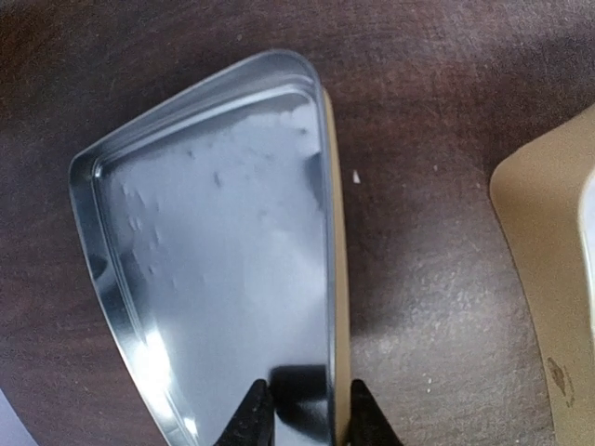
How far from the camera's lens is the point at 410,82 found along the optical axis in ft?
0.314

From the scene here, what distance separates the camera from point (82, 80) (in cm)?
10.8

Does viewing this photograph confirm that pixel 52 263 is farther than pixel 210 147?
Yes

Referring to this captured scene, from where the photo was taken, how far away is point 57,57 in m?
0.107

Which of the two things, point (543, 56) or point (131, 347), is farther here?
point (131, 347)

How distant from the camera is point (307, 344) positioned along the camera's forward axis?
0.115 metres

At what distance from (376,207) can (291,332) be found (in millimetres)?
56

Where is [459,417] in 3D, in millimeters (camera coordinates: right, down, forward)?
(76, 91, 123)

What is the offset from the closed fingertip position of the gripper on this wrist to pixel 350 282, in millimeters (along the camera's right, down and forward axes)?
(16, -34, 21)

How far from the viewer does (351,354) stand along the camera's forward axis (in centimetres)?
12.1

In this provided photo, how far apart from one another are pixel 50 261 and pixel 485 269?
211 millimetres

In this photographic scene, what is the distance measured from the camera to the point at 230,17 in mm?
97

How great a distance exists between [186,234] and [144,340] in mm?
63

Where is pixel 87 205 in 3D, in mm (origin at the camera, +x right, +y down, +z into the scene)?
(-100, -12, 120)

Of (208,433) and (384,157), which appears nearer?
(384,157)

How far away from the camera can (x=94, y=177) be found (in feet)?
0.391

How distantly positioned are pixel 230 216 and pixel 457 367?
11.4 cm

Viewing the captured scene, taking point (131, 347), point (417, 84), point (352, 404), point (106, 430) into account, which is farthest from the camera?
point (106, 430)

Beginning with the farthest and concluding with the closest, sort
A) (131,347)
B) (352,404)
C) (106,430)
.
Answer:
(106,430) → (131,347) → (352,404)

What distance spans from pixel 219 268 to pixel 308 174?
4.9 cm

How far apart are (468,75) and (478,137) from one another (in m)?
0.023

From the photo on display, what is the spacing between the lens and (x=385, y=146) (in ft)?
0.335

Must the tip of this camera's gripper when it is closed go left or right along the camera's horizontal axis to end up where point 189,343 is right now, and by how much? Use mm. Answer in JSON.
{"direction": "left", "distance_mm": 53}

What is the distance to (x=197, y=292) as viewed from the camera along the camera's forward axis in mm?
120

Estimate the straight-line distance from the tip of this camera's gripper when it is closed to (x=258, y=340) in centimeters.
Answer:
3.4

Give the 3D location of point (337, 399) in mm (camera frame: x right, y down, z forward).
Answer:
(8, 42, 71)

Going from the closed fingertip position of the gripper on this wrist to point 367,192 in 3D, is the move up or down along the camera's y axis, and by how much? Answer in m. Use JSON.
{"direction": "up", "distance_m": 0.067}
